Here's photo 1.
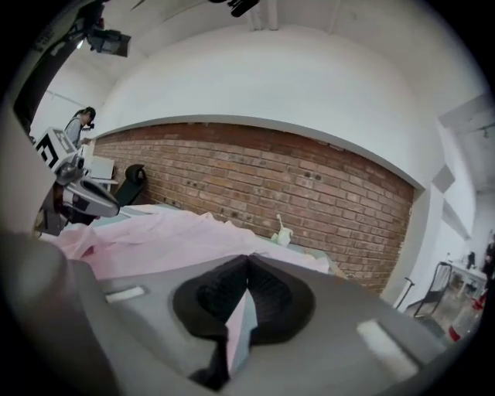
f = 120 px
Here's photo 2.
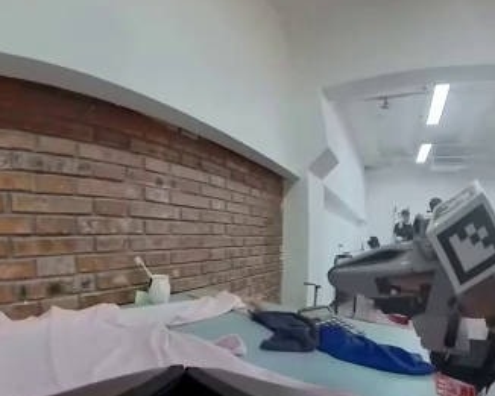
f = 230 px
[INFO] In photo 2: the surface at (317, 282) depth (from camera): 1.733 meters
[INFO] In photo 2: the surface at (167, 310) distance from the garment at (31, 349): 0.386 meters
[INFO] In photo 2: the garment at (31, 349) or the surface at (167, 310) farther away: the surface at (167, 310)
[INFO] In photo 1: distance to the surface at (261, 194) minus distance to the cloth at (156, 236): 0.355 meters
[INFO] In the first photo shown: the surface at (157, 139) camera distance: 0.872 meters
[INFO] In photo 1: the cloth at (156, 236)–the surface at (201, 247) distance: 0.183 meters
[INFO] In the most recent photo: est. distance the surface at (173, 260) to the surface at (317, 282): 1.306 meters
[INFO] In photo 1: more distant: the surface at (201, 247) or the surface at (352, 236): the surface at (352, 236)
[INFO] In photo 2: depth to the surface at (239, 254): 1.216 meters
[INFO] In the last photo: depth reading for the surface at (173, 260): 0.824 meters
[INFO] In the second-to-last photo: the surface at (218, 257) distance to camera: 0.360 meters
